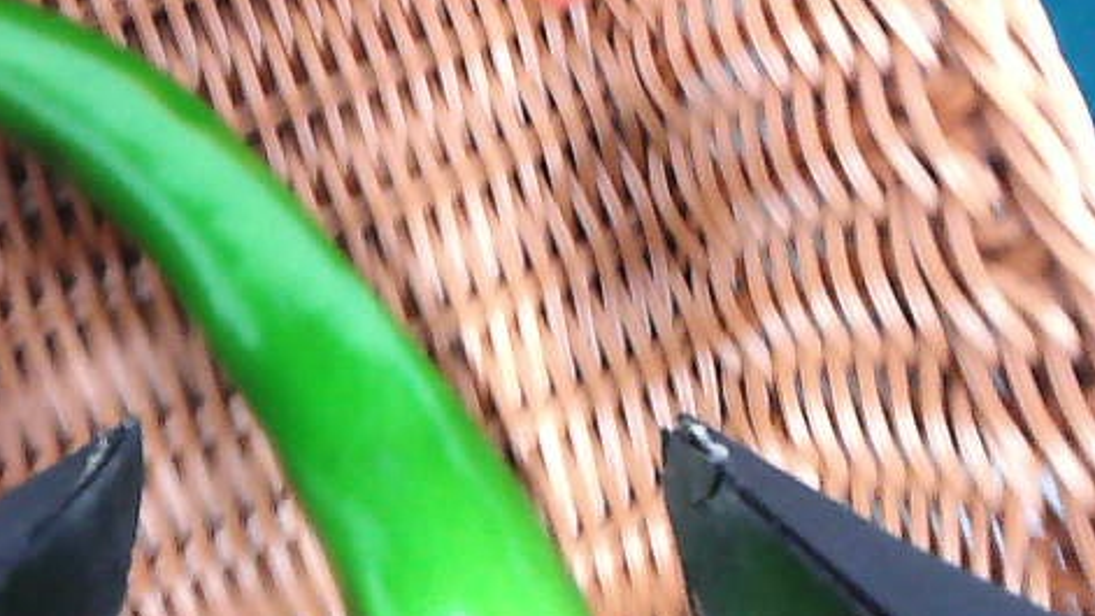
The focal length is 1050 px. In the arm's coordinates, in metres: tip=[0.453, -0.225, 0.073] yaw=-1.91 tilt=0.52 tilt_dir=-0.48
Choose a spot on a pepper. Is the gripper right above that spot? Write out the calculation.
Pepper: at (275, 296)
Going straight down, the gripper lands at: (401, 450)
Gap right in the image ≈ -0.018 m
Gap up in the image ≈ 0.021 m
Image right, in the arm's axes = (cos(yaw), sin(yaw)) = (cos(-1.91), sin(-1.91)) = (-0.333, -0.943)
Image up, in the arm's axes = (-sin(yaw), cos(yaw)) = (0.943, -0.333)
Move = gap right × image right + gap up × image up = -0.018 × (-0.333, -0.943) + 0.021 × (0.943, -0.333) = (0.026, 0.010) m
Target = tip + move = (0.453, -0.225) + (0.026, 0.010) = (0.479, -0.215) m
Length of the move = √(0.026² + 0.010²) = 0.028 m
Lined up (within 0.02 m)? 0.028 ≥ 0.02, so no
